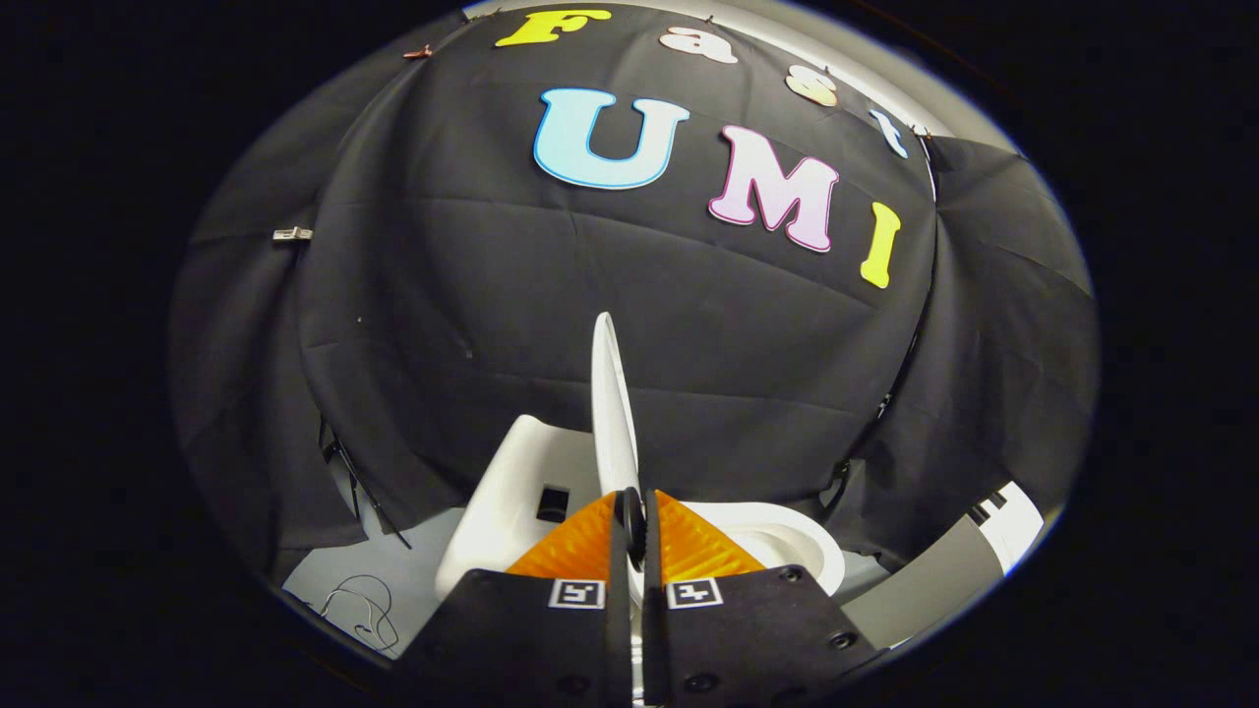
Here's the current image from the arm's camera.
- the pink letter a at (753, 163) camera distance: 58.4 cm
